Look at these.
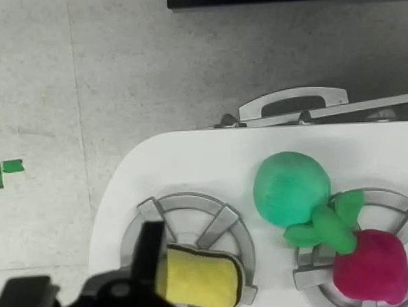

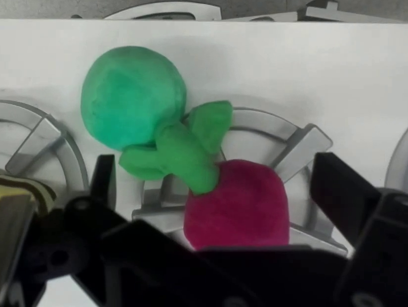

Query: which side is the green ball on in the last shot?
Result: Left
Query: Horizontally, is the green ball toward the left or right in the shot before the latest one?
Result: Right
